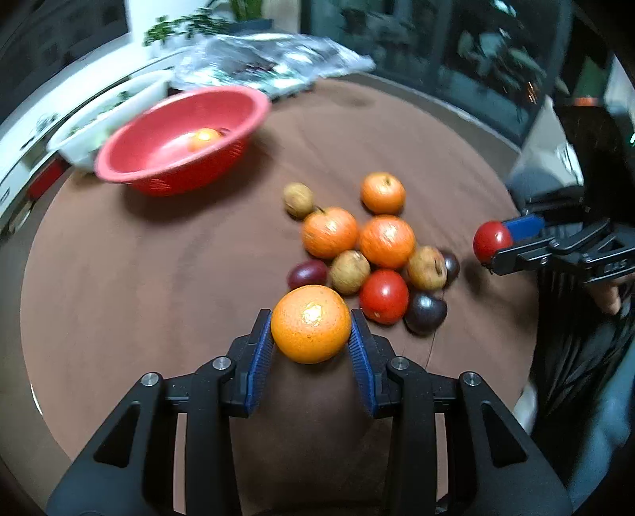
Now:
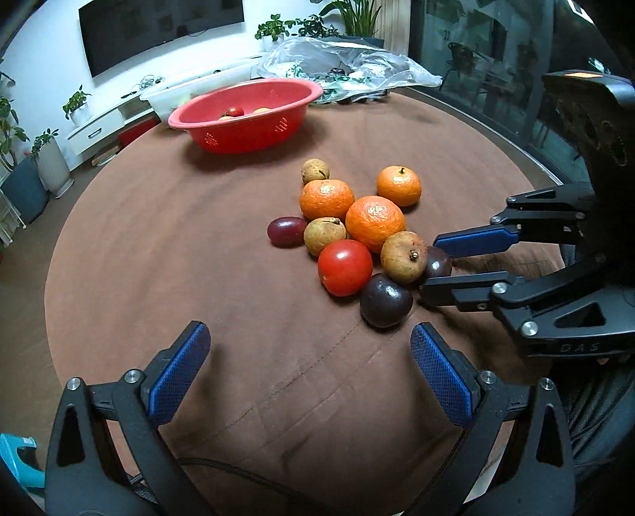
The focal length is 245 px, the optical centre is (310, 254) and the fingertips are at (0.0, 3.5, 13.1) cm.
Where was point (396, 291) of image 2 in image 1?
[435, 301]
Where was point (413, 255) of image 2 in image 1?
[439, 268]
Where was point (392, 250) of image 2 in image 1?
[421, 269]
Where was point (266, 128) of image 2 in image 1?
[222, 156]
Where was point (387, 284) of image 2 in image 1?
[427, 299]
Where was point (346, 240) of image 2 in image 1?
[375, 272]
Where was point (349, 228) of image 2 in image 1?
[371, 257]
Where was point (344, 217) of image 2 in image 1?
[359, 246]
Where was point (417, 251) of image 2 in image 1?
[440, 263]
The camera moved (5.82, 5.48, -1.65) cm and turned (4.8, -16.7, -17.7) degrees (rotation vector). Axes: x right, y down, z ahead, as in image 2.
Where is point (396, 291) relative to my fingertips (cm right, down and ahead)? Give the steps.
Same point in image 1: (435, 301)
Lens distortion: too large to triangulate
Depth ≈ 13.2 cm
Right of the camera ≈ 4.8 cm
Down from the camera ≈ 2.1 cm
Offset = (right, down, depth) − fingertips = (4.8, 2.1, 13.2) − (0.0, 3.5, 13.1) = (4.8, -1.4, 0.1) cm
Is that point where the fingertips would close? maybe
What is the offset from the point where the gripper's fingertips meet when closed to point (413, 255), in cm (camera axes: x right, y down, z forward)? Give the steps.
Same point in image 1: (439, 268)
Lens distortion: too large to triangulate
Depth ≈ 13.0 cm
Right of the camera ≈ 5.8 cm
Down from the camera ≈ 0.0 cm
Offset = (right, down, depth) − fingertips = (5.8, 0.0, 13.0) − (0.0, 3.5, 13.1) = (5.8, -3.5, -0.1) cm
Is that point where the fingertips would close? no
